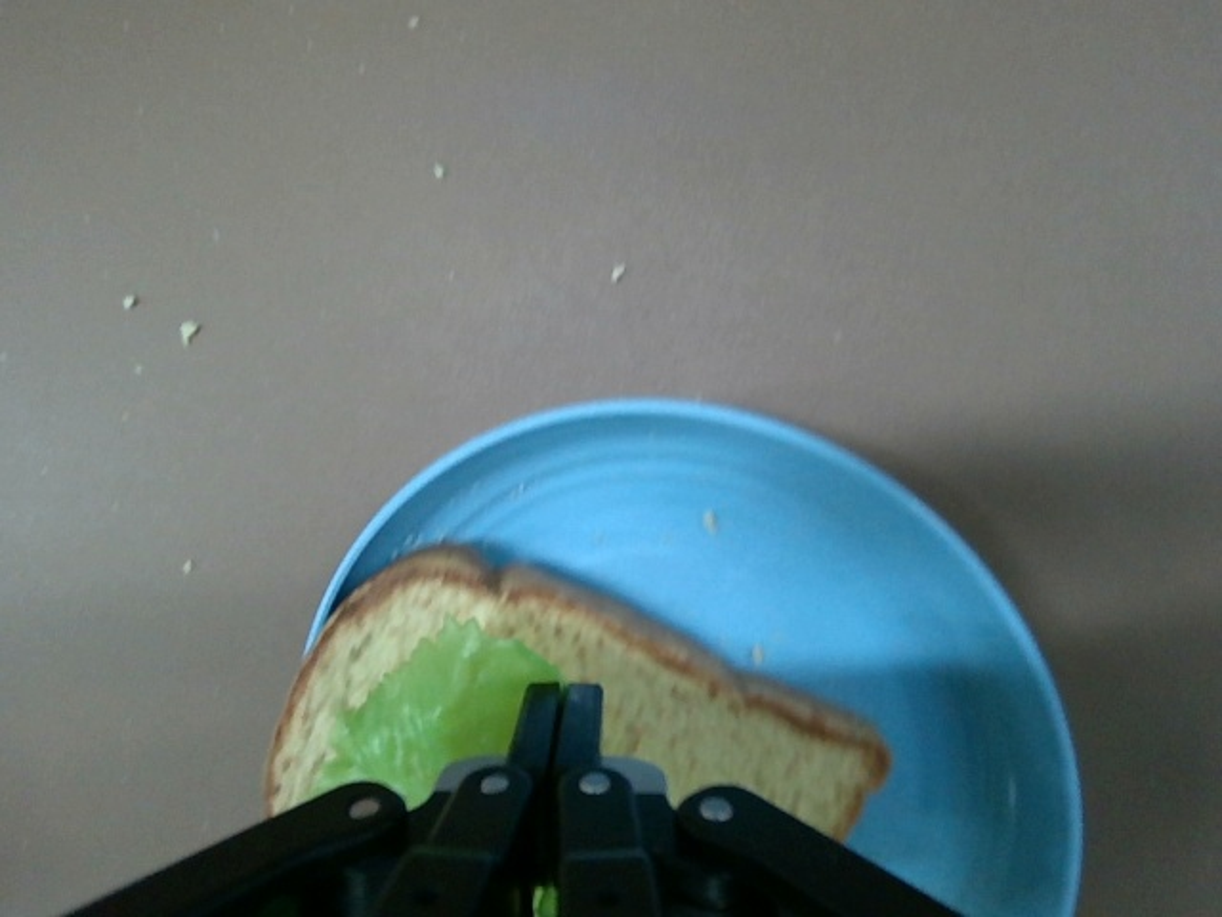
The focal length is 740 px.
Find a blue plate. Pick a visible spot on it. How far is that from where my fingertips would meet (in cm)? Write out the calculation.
Where the fingertips would meet: pixel (567, 730), depth ≈ 16.4 cm
Blue plate: pixel (732, 524), depth ≈ 19.3 cm
Ahead = object depth - fingertip depth = 19.3 - 16.4 = 2.9 cm
Right of the fingertips ≈ 4.1 cm
Down from the fingertips ≈ -4.3 cm
Distance = √(ahead² + right² + down²) = √(2.9² + 4.1² + (-4.3)²) = 6.6 cm
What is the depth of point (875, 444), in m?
0.191
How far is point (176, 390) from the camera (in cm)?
24.2
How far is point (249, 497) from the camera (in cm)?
23.9
